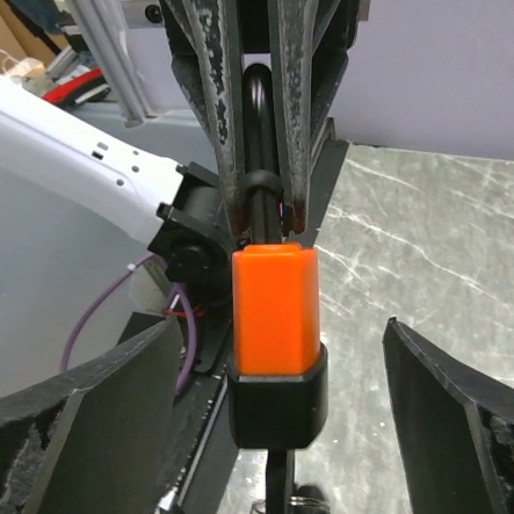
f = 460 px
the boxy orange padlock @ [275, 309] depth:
9.2 centimetres
